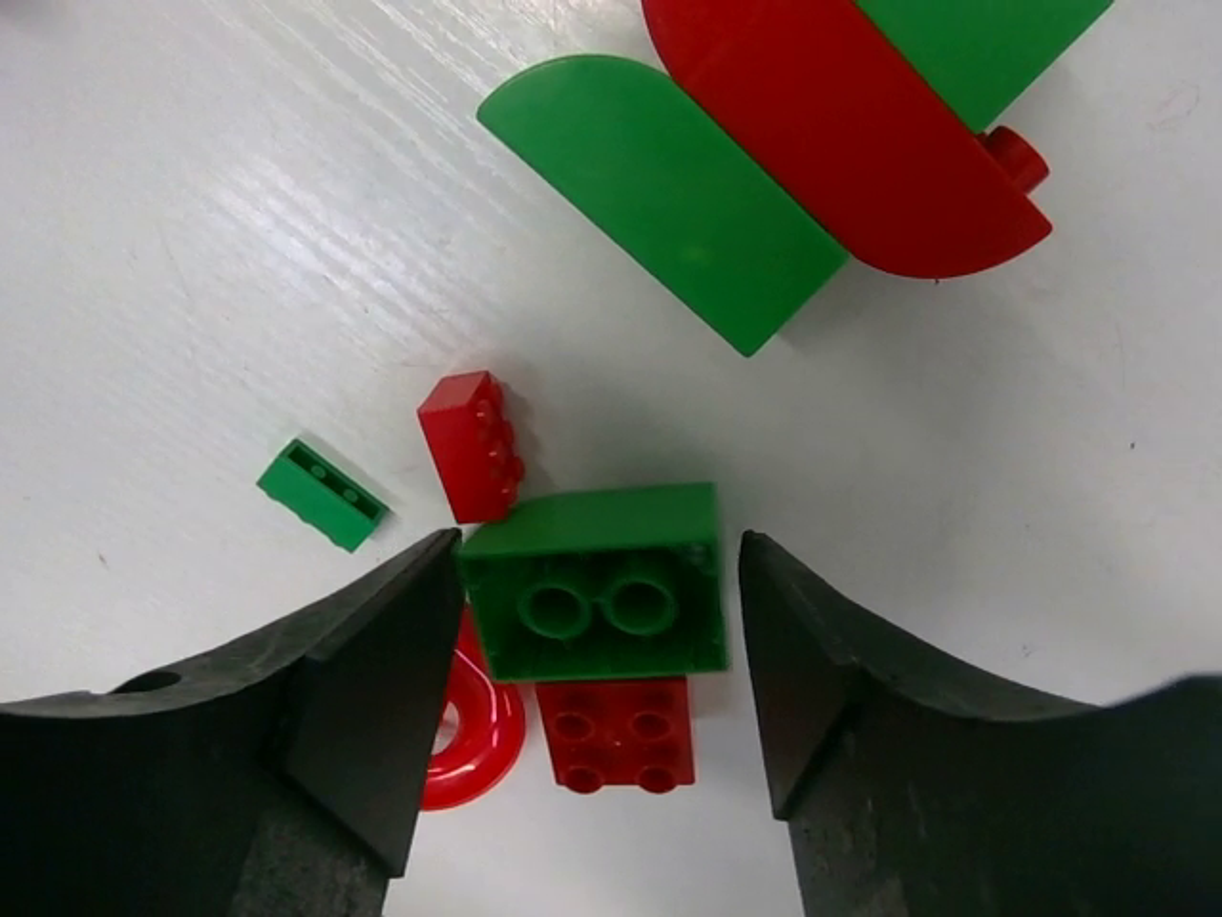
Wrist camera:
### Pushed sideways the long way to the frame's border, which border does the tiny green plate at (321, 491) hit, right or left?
Right.

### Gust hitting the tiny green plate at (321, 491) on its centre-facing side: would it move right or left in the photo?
Left.

